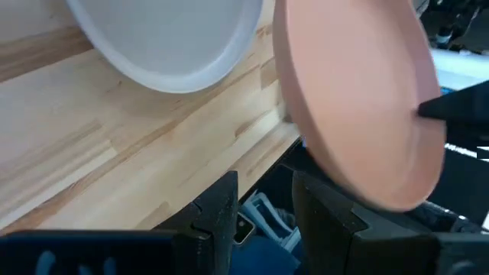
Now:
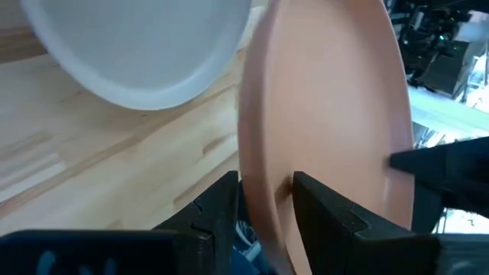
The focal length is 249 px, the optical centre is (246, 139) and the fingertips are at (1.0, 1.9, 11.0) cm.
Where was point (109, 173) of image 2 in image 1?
[153, 156]
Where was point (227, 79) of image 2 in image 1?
[250, 59]
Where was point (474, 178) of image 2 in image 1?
out of view
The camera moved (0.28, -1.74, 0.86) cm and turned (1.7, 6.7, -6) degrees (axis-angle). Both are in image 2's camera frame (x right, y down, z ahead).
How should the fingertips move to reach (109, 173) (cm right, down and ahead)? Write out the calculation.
Match in image 1: (153, 156)
Lens distortion: small
Corrected for the turn = (153, 156) rotated by (-1.7, -6.7, 6) degrees = (116, 153)
Disparity in y = 153 - 173 = -20 px
Pixels from centre = 153 - 139 = 14 px
Depth = (focal length * move down - pixels from centre * move ahead) / disparity = (249 * (-1.74) - 14 * 0.86) / (-20) = (-433.26 - 12.04) / (-20) = -445.3 / (-20) = 22.3 cm
Right of the camera = (x - centre x) * depth / focal length = (109 - 246) * 22.3 / 249 = -12.3 cm
Down from the camera = (y - centre y) * depth / focal length = (173 - 139) * 22.3 / 249 = 3.0 cm
From the fingertips = (right, down, depth) - fingertips = (-12.3, 3.0, 22.3) - (1.0, 1.9, 11.0) = (-13.3, 1.1, 11.3) cm
Between the fingers? no
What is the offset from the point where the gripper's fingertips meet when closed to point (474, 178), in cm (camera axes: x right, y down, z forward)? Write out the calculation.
Match in image 1: out of view, so can't triangulate
Depth: about 17.6 cm
Right of the camera: about 16.4 cm
Down from the camera: about 2.8 cm
From the fingertips = (right, down, depth) - fingertips = (16.4, 2.8, 17.6) - (1.0, 1.9, 11.0) = (15.4, 0.9, 6.6) cm
Between the fingers? no
